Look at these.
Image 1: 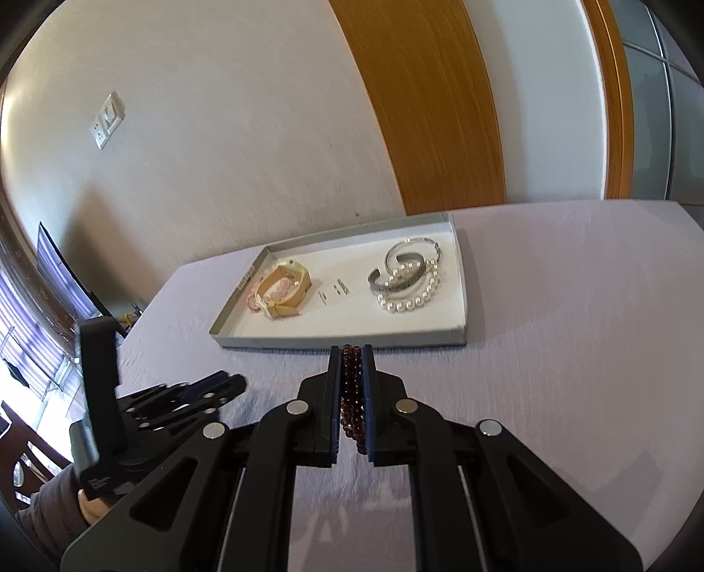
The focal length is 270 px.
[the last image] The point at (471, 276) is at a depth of 10.9 inches.
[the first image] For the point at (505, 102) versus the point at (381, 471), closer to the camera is the point at (381, 471).
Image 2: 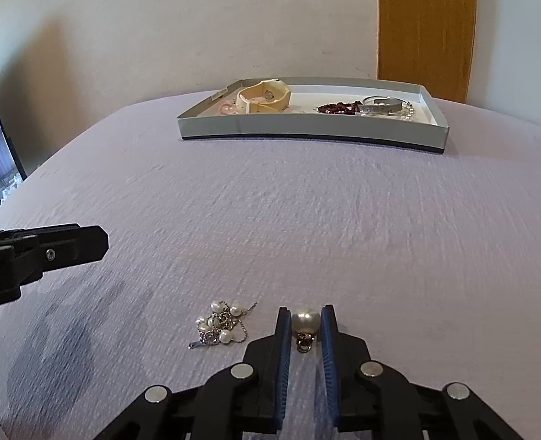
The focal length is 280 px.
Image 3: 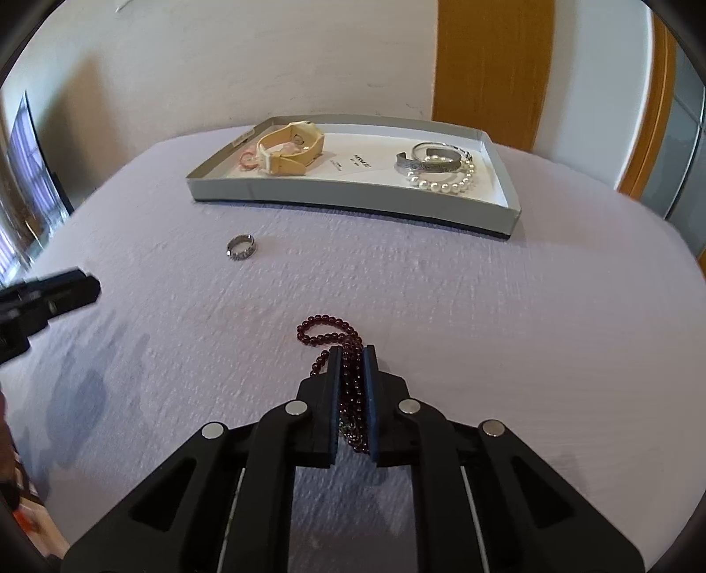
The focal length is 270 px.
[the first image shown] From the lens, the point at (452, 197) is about 14.7 inches away.
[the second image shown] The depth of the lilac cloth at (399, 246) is 6.1 inches.
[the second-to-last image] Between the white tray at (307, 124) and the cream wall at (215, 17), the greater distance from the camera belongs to the cream wall.
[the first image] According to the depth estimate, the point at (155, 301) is 21.2 inches from the camera.
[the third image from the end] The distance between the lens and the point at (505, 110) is 10.5 inches.
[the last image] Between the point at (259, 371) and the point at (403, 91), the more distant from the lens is the point at (403, 91).
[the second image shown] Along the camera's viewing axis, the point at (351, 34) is 15.7 inches out.
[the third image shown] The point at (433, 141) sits 11.9 inches from the camera.
